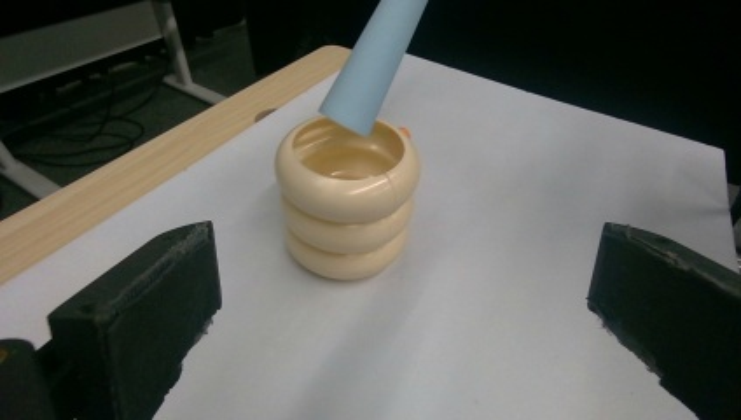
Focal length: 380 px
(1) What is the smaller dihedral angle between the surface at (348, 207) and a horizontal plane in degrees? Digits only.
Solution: 79
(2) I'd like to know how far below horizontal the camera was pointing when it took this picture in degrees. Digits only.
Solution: 46
